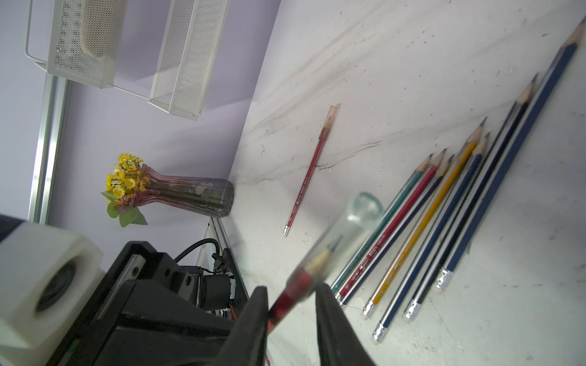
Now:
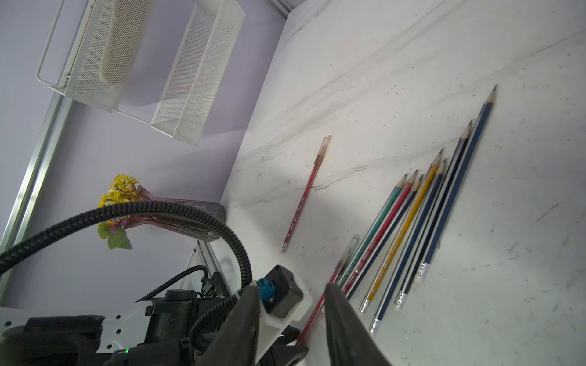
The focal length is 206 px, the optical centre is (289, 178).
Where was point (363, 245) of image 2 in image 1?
[370, 238]
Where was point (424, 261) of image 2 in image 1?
[446, 267]
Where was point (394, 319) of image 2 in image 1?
[403, 329]
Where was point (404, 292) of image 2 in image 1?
[417, 301]
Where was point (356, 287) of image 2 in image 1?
[360, 285]
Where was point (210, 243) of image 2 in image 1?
[221, 220]
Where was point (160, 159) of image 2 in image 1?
[164, 136]
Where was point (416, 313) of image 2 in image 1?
[431, 328]
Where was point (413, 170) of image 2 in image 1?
[440, 148]
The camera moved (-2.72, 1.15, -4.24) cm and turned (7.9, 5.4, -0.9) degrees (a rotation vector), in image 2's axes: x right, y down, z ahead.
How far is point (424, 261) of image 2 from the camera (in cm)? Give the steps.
In image 1: (446, 267)
Lens distortion: small
With the camera's turn undone = (446, 267) rotated by (-7.9, -5.4, 0.9) degrees = (425, 298)
Shift in y = 298 - 261 = 37 px
Pixels from centre = 298 - 178 = 120 px
Depth = (focal length * move down - pixels from centre * move ahead) / shift = (206 * 1.15 - 120 * (-4.24)) / 37 = (236.9 - (-508.8)) / 37 = 745.7 / 37 = 20.2 cm
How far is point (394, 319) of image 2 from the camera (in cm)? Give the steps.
In image 1: (403, 329)
Lens distortion: small, but non-square pixels can throw off triangulation
Depth by eye: about 20.5 cm
